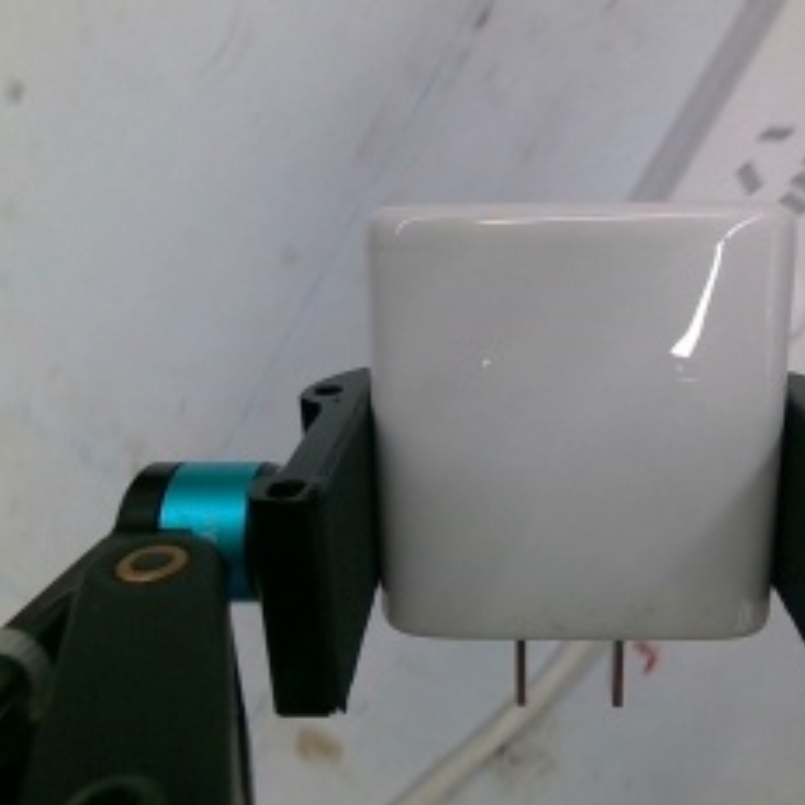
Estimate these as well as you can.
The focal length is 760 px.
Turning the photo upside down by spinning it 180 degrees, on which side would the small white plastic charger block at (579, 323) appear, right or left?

left

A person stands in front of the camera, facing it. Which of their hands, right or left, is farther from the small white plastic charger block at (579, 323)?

right

